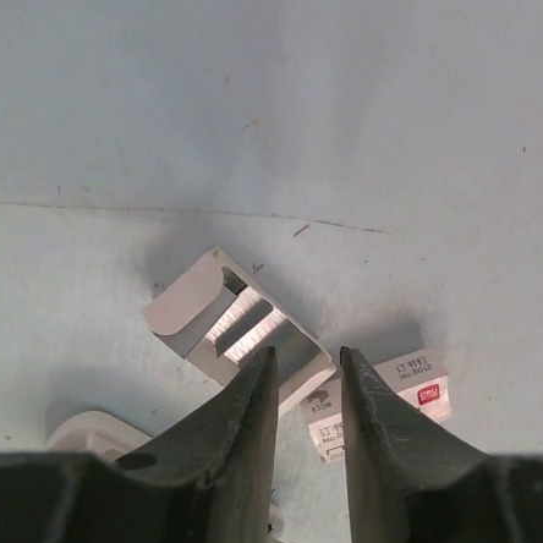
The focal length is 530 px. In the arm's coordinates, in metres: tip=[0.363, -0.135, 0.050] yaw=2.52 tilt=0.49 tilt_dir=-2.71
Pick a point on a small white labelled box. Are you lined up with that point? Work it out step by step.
Small white labelled box: pixel (412, 373)
Spot straight below the gripper: (287, 315)
Gap right in the image ≈ 0.047 m
Gap up in the image ≈ -0.031 m
Image right, in the arm's axes = (cos(yaw), sin(yaw)) = (cos(2.52), sin(2.52)) = (-0.813, 0.582)
Image up, in the arm's axes = (-sin(yaw), cos(yaw)) = (-0.582, -0.813)
Move = gap right × image right + gap up × image up = 0.047 × (-0.813, 0.582) + (-0.031) × (-0.582, -0.813) = (-0.020, 0.053) m
New position = tip + move = (0.363, -0.135) + (-0.020, 0.053) = (0.343, -0.082) m
Distance to move = √((-0.020)² + 0.053²) = 0.057 m
Lined up (within 0.02 m)? 0.057 ≥ 0.02, so no
